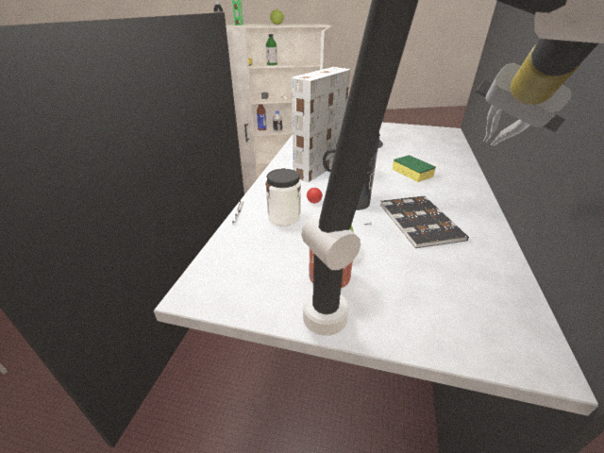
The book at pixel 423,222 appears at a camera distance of 29.9in.
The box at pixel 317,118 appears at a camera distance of 34.1in.
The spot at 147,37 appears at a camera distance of 37.0in.
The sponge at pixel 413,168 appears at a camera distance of 37.4in.
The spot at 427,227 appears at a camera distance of 29.1in.
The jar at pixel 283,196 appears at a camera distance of 28.0in.
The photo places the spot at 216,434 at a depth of 42.6in.
